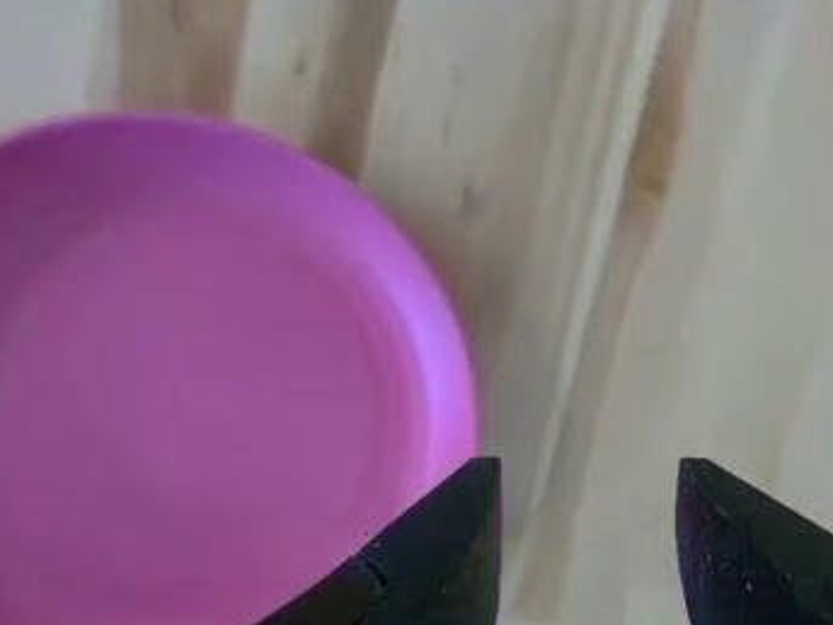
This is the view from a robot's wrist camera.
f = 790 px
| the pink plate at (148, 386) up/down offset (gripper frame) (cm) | 4.3 down |
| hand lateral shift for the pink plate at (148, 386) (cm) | 13.7 to the left |
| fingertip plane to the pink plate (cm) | 14.5 |
